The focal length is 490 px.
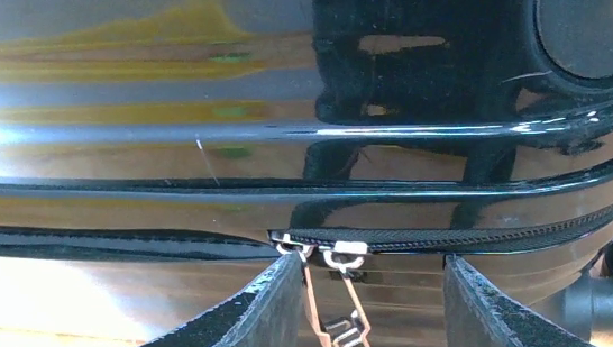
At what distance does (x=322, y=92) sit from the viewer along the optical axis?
0.359 feet

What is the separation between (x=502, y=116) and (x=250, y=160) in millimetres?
61

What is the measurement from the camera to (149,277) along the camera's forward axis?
0.582ft

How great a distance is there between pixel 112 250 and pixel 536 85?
0.450 ft

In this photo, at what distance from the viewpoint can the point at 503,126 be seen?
103 mm

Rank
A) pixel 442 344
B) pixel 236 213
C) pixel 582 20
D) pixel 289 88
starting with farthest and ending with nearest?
pixel 442 344 > pixel 236 213 > pixel 289 88 > pixel 582 20

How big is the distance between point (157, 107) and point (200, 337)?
6.1cm

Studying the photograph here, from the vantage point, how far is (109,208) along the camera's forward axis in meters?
0.15

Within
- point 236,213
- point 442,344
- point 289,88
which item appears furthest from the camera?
point 442,344

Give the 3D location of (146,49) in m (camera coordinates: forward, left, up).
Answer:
(0.114, 0.034, 0.027)

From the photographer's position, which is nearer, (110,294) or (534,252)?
(534,252)

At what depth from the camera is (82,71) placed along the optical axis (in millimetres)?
122

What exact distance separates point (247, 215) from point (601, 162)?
3.54 inches

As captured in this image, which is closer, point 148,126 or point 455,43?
point 455,43

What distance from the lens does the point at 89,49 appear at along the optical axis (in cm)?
11.7

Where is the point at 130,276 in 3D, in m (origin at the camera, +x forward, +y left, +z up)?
(0.179, 0.061, -0.037)

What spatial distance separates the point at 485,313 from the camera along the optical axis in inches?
3.60

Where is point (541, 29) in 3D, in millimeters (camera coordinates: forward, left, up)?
(89, -45, 28)

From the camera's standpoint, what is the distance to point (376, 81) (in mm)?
104

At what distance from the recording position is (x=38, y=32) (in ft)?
0.38

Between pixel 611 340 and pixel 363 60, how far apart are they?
203mm

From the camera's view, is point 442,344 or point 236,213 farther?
point 442,344
